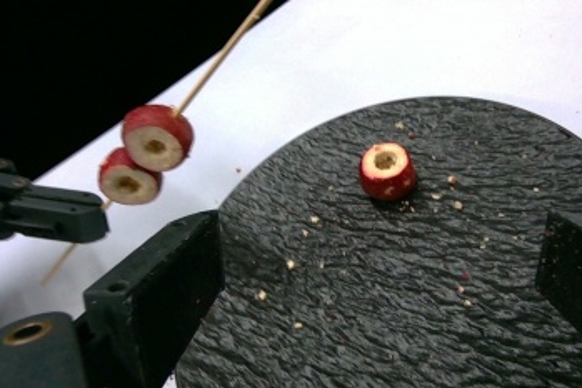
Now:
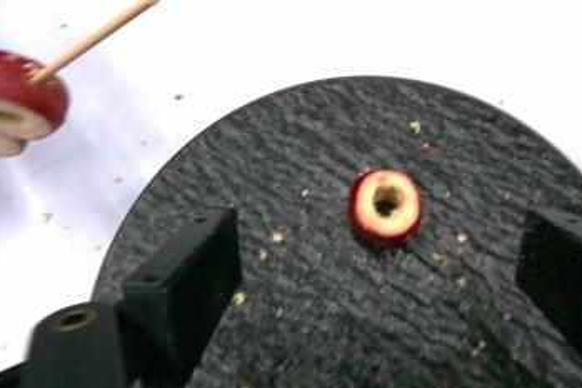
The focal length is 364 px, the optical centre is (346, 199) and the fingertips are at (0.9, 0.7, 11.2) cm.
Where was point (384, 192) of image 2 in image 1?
[382, 156]
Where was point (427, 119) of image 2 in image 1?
[408, 118]
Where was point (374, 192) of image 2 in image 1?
[374, 156]
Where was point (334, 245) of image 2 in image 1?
[355, 209]
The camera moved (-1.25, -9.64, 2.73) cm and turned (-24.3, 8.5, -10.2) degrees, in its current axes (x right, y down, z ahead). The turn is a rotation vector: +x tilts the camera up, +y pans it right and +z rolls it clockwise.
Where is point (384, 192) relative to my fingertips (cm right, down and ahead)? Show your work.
Match in image 1: (382, 156)
Lens distortion: small
Without the rotation = (382, 156) rotated by (24.3, -8.5, 10.2) degrees = (352, -15)
Disparity in y = -15 − 192 = -207 px
Pixels from centre = -15 − 199 = -214 px
Depth = (focal length × move down − pixels from centre × move ahead) ÷ disparity = (364 × (-9.64) − (-214) × 2.73) ÷ (-207) = (-3508.96 − (-584.22)) ÷ (-207) = -2924.74 ÷ (-207) = 14.1 cm
Right of the camera = (x − centre x) × depth ÷ focal length = (384 − 346) × 14.1 ÷ 364 = 1.5 cm
Down from the camera = (y − centre y) × depth ÷ focal length = (192 − 199) × 14.1 ÷ 364 = -0.3 cm
Offset = (right, down, depth) − fingertips = (1.5, -0.3, 14.1) − (0.9, 0.7, 11.2) = (0.6, -1.0, 2.9) cm
If I closed now, would that point be between the fingertips? no
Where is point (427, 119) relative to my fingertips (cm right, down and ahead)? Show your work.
Match in image 1: (408, 118)
Lens distortion: small
Without the rotation = (408, 118) rotated by (24.3, -8.5, 10.2) degrees = (391, -58)
Disparity in y = -58 − 119 = -177 px
Pixels from centre = -58 − 199 = -257 px
Depth = (focal length × move down − pixels from centre × move ahead) ÷ disparity = (364 × (-9.64) − (-257) × 2.73) ÷ (-177) = (-3508.96 − (-701.61)) ÷ (-177) = -2807.35 ÷ (-177) = 15.9 cm
Right of the camera = (x − centre x) × depth ÷ focal length = (427 − 346) × 15.9 ÷ 364 = 3.5 cm
Down from the camera = (y − centre y) × depth ÷ focal length = (119 − 199) × 15.9 ÷ 364 = -3.5 cm
Offset = (right, down, depth) − fingertips = (3.5, -3.5, 15.9) − (0.9, 0.7, 11.2) = (2.6, -4.2, 4.7) cm
If I closed now, would that point be between the fingertips? no
